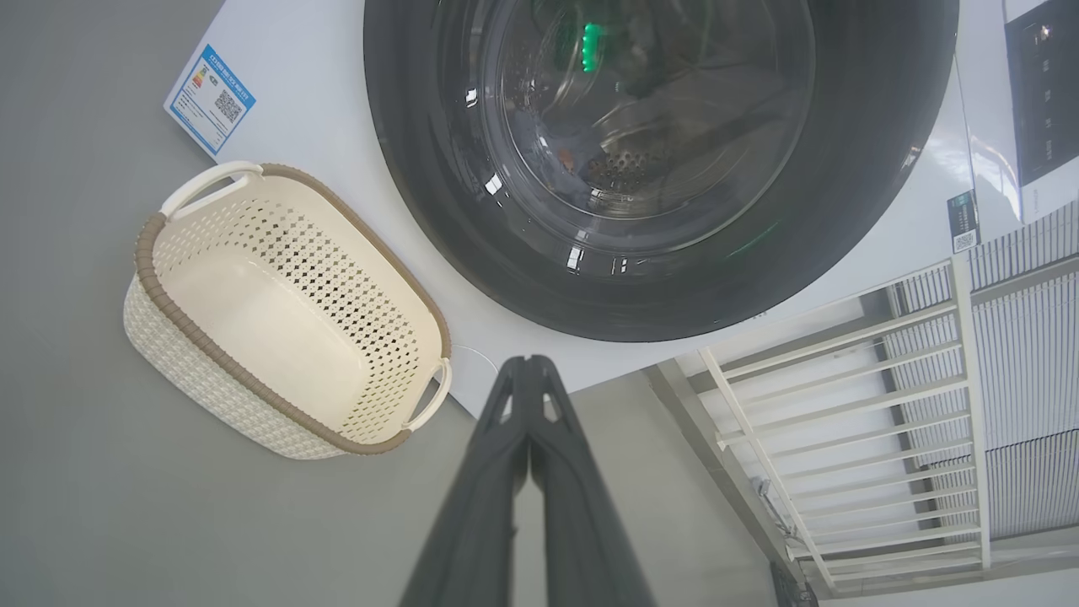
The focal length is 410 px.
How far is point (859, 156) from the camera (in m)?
0.325
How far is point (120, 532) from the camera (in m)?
0.290
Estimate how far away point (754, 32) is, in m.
0.324
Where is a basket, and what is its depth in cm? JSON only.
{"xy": [282, 319], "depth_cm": 47.8}
